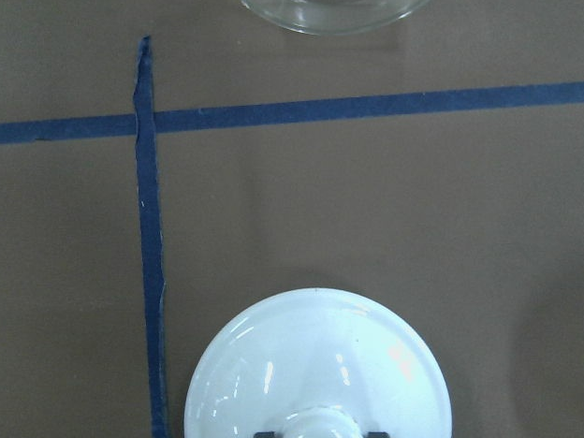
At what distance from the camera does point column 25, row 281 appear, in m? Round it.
0.19 metres
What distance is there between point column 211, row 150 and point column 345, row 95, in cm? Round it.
7 centimetres
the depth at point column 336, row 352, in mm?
179 millimetres
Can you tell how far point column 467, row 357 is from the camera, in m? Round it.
0.19 metres
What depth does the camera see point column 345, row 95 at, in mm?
200 millimetres
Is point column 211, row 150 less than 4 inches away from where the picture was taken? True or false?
false
